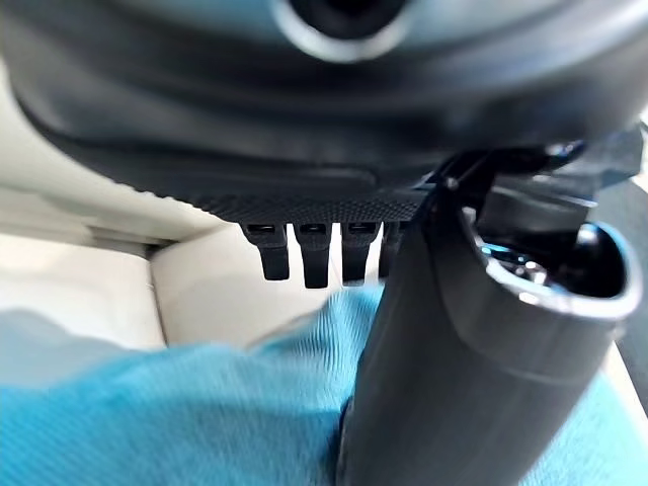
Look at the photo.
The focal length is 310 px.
Give me the range from the camera to pixel (x=245, y=190). Tell me briefly.
Estimated at 6.9 cm.
How far away from the viewer does pixel (x=392, y=142) sit? Tell me briefly.
The depth is 5.6 cm.
Let me know whether pixel (x=453, y=359) is farther from the camera than 10 cm.
No.
Need depth of pixel (x=602, y=95) from the camera. Tell me briefly.
About 5.0 cm.
